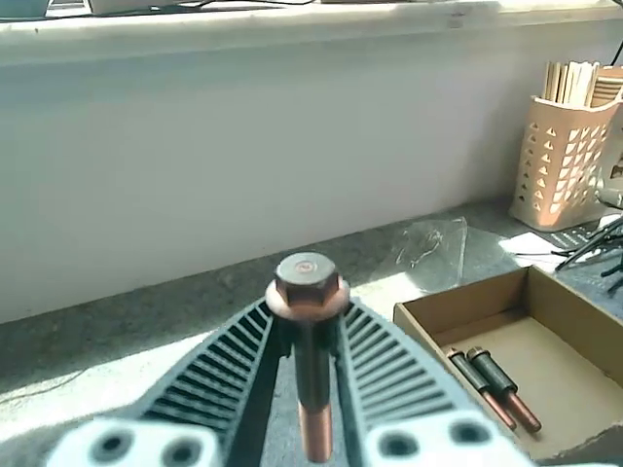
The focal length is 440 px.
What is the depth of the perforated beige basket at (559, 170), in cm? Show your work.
True span ≈ 15.7 cm
Edge pixels: (555, 229), (571, 107)
Span in pixels = √((571 − 555)² + (229 − 107)²) = 123 px
Distance = focal length × true span / span in pixels = 440 × 15.7 / 123 = 56.2 cm
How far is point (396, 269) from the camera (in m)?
0.505
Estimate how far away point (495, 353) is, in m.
0.384
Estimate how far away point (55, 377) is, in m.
0.377
